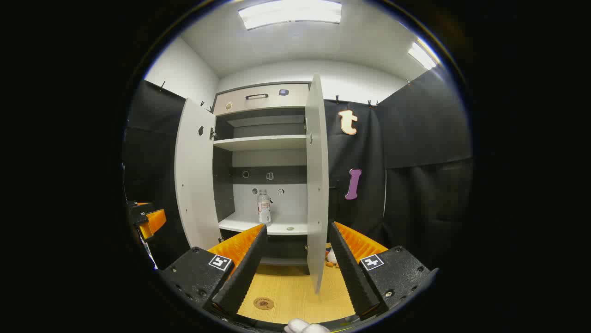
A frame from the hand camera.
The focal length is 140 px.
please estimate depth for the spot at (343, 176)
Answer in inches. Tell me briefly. The spot at (343, 176) has a depth from the camera of 41.4 in.
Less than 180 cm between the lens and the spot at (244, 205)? yep
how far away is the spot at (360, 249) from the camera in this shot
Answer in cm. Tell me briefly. The spot at (360, 249) is at a depth of 8.9 cm.
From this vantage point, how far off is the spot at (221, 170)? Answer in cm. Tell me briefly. Along the camera's viewing axis, the spot at (221, 170) is 67.0 cm out.
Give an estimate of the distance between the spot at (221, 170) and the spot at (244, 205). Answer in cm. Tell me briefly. The distance of the spot at (221, 170) from the spot at (244, 205) is about 29.9 cm.
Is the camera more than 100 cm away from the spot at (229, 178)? nope
